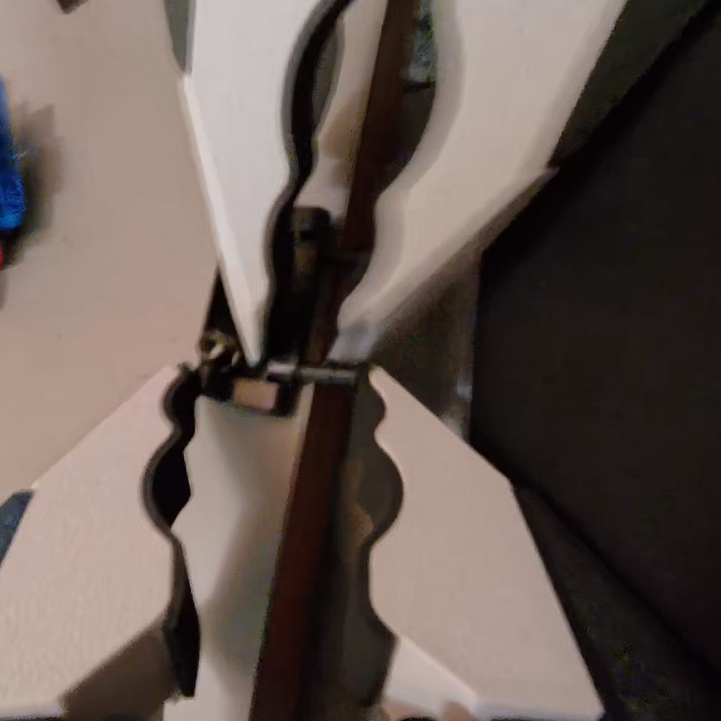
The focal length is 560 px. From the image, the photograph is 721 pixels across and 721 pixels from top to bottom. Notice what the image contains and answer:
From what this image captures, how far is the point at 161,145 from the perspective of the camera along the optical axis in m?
0.188

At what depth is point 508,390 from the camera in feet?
0.419

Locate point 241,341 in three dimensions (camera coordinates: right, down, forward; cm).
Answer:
(-3.1, -0.4, 14.3)

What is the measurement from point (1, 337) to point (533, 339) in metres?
0.166

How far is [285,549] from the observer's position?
13.3 cm

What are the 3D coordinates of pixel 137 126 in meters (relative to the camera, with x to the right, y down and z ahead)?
(-0.078, -0.078, 0.194)

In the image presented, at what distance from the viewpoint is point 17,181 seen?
184mm

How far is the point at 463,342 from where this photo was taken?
14.5cm

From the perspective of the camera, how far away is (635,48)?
0.327ft

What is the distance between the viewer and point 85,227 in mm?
185

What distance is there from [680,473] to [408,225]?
62 mm

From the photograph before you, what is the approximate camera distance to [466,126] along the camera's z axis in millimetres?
106

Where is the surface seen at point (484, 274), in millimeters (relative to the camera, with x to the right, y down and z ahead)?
(28, -19, 145)

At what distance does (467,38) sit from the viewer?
10.0cm
